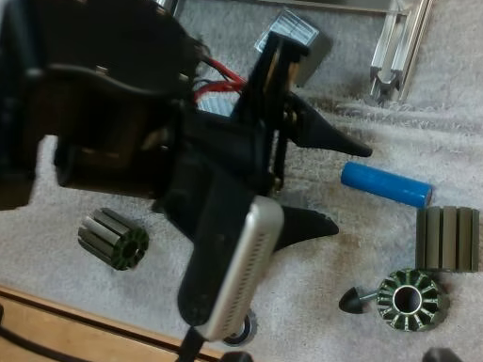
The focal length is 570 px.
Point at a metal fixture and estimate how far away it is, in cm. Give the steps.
Location: (410, 301)
Endpoints: (386, 278), (434, 325)
Span in the image = √((434 − 386)² + (325 − 278)²) = 67 px
True span ≈ 4.2 cm
Depth = focal length × true span / span in the image = 570 × 4.2 / 67 = 35.7 cm
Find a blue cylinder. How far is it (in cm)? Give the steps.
Location: (409, 191)
Endpoints: (342, 172), (429, 197)
Span in the image = √((429 − 342)² + (197 − 172)²) = 91 px
True span ≈ 6.7 cm
Depth = focal length × true span / span in the image = 570 × 6.7 / 91 = 42.0 cm
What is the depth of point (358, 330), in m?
0.413
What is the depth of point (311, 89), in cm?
45.5
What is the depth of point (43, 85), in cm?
22.5
